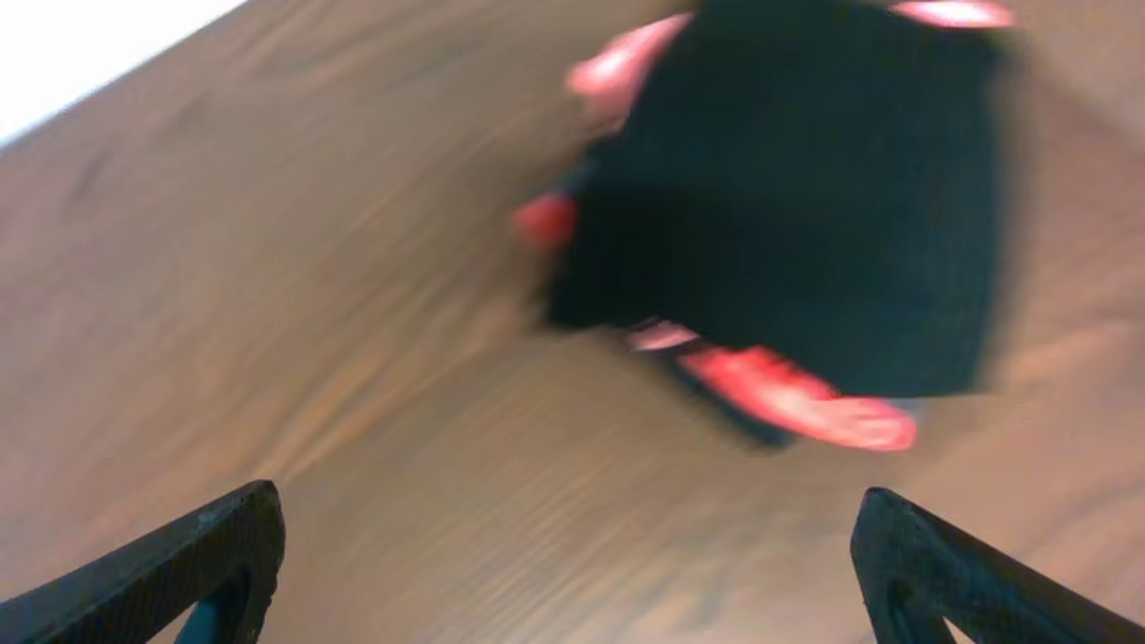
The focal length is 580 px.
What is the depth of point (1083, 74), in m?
0.312
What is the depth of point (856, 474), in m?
0.284
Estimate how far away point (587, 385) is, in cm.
31.7
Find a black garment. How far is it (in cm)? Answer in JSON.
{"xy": [789, 229], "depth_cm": 30.6}
